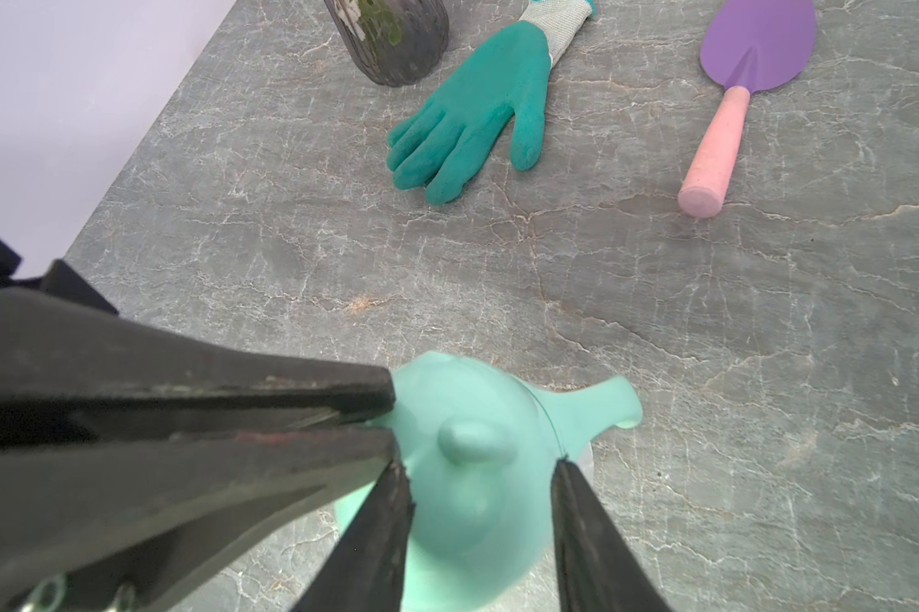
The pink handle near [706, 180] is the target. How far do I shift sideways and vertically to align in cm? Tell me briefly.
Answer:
Translate 13.8 cm right and 1.2 cm up.
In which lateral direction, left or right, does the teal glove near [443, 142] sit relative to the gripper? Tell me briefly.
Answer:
Left.
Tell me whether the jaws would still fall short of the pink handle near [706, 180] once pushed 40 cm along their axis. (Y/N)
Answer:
N
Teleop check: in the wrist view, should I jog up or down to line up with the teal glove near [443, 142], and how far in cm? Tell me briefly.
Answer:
Nudge it 0.9 cm up.
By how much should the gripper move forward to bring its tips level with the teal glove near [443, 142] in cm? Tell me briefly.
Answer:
Roughly 29.5 cm.
